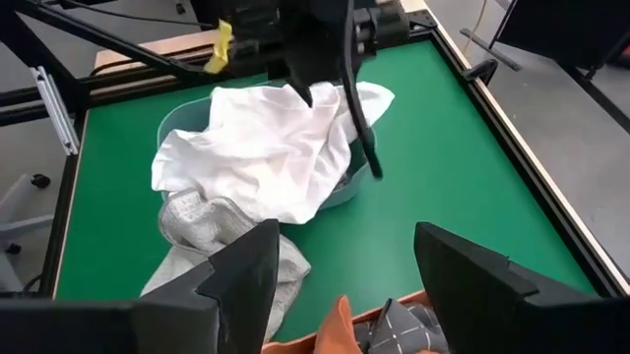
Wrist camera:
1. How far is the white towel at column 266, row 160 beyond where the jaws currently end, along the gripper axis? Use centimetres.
approx. 29.7 cm
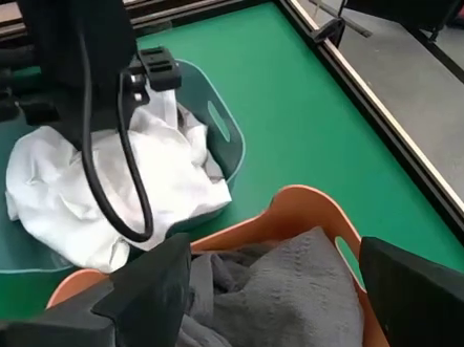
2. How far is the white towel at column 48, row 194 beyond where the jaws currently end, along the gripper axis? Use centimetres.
approx. 21.6 cm
